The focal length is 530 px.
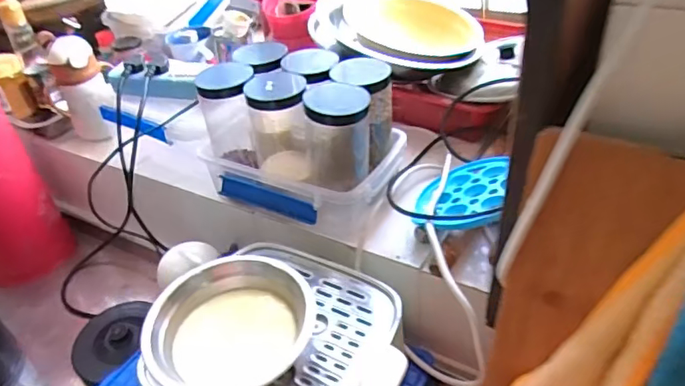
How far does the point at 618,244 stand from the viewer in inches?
15.07

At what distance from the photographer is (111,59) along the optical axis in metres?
0.971

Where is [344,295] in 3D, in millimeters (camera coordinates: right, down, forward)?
(2, 113, 584)

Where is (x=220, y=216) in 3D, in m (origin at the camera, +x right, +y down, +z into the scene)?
(-0.185, 0.036, 0.803)

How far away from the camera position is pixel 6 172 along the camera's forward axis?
789mm

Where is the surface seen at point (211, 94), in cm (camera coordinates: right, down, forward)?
(-15.6, -11.7, 62.9)

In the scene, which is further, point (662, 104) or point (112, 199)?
point (112, 199)

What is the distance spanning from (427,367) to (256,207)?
288 mm

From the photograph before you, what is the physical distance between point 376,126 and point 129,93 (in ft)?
1.239

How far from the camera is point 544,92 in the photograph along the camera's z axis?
15.00 inches

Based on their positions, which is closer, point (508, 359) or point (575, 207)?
point (575, 207)

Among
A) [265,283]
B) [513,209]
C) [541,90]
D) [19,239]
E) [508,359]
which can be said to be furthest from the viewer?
[19,239]

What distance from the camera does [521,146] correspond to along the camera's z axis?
1.317ft

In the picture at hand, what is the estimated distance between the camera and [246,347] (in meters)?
0.523

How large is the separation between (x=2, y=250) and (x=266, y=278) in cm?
56.9

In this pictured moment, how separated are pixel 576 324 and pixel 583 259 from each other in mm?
60

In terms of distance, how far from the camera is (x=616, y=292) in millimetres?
394

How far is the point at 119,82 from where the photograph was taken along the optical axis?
779 mm

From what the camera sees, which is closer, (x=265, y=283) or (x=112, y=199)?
(x=265, y=283)

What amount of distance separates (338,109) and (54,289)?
60.9cm

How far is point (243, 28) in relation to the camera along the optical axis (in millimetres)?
895

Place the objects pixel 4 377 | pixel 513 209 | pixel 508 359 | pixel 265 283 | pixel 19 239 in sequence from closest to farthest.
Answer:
pixel 513 209 < pixel 508 359 < pixel 265 283 < pixel 4 377 < pixel 19 239

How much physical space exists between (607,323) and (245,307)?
0.339m
